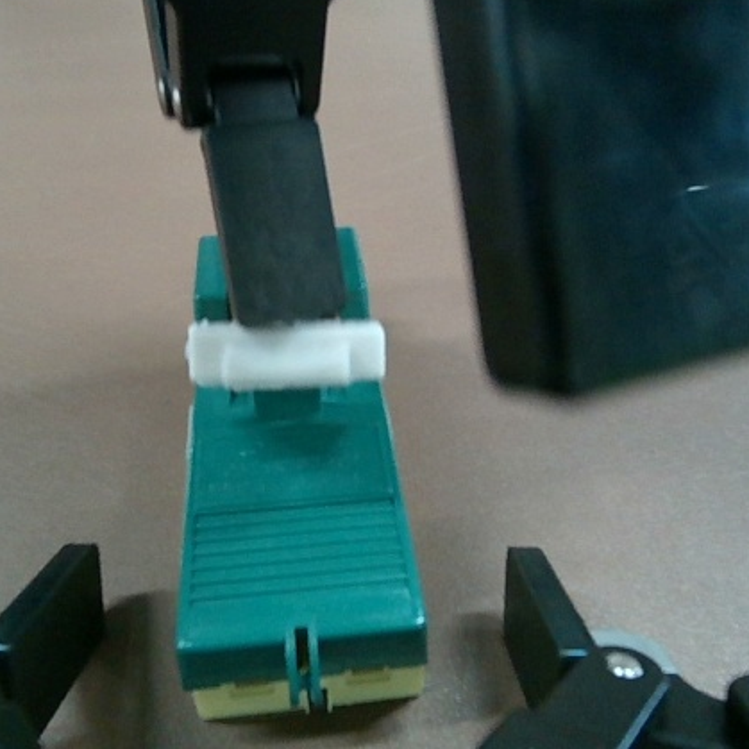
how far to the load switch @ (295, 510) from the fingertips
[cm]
4.0
